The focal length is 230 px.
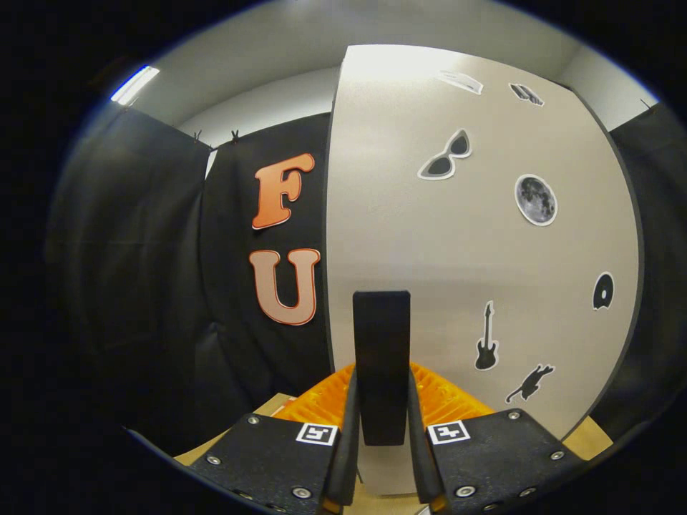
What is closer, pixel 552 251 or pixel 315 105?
pixel 552 251

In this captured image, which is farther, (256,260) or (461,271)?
(256,260)

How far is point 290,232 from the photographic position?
814 millimetres

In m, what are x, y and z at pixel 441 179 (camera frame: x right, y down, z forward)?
(0.080, -0.076, 0.175)

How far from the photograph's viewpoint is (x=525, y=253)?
158mm

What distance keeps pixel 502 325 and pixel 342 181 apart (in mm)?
199

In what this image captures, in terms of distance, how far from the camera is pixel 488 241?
0.166 m

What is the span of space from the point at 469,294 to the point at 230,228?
0.962 metres

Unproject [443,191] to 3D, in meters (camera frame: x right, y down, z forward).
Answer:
(0.081, -0.064, 0.175)

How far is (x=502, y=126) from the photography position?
161mm

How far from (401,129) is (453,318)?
0.196 metres

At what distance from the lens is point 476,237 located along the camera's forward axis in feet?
0.553

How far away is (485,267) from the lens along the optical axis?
166mm

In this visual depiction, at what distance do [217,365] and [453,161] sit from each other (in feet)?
3.542

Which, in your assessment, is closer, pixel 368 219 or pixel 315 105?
pixel 368 219

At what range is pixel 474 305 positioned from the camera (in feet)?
0.544

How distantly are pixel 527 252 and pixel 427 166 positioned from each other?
12.3cm

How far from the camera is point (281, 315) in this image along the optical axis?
0.807 meters

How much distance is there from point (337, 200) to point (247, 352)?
0.931 meters

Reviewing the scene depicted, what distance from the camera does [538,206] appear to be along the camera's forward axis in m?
0.155

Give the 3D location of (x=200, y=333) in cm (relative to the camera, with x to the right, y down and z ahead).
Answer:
(-61.2, 34.5, 80.0)
